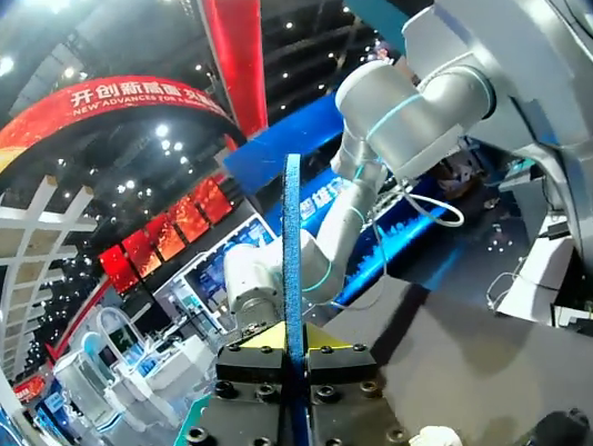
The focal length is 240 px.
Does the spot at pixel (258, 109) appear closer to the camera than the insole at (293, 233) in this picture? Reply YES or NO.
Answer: NO
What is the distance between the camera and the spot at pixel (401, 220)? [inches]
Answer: Somewhere near 96.9 inches.
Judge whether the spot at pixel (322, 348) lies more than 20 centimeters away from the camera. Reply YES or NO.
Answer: NO
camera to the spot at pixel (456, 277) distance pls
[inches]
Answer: Roughly 64.2 inches.
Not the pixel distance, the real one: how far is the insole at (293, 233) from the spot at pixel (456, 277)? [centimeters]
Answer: Looks like 210.0 centimeters.
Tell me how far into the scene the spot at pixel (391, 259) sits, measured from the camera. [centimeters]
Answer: It's about 230.1 centimeters away.
